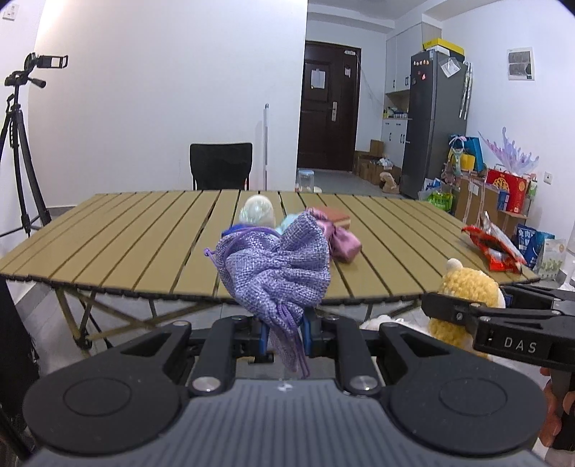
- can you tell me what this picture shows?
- a black gripper is holding a crumpled purplish cloth-like item in front of a long table with a few colourful things on it, in a room with white walls and a door at the back.
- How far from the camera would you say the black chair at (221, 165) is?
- The camera is 1.4 meters from the black chair at (221, 165).
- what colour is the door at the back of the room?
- it's dark brown, almost black.
